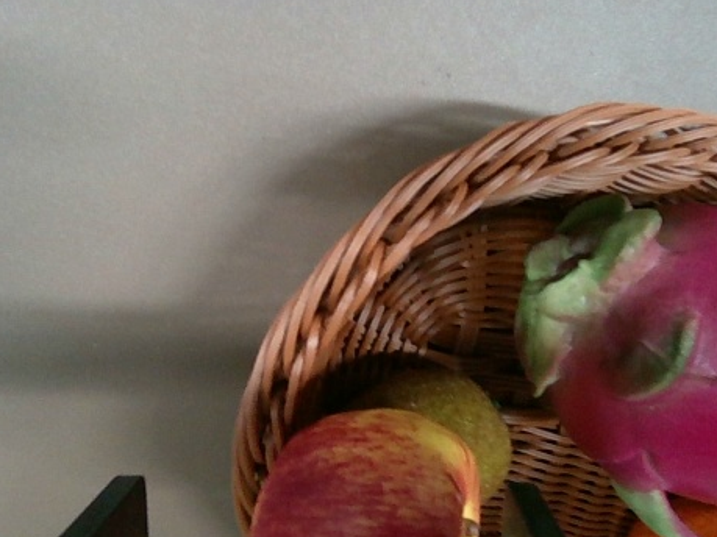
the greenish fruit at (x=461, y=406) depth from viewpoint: 8 in.
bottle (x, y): No bottle visible.
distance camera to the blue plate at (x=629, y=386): Not in frame.
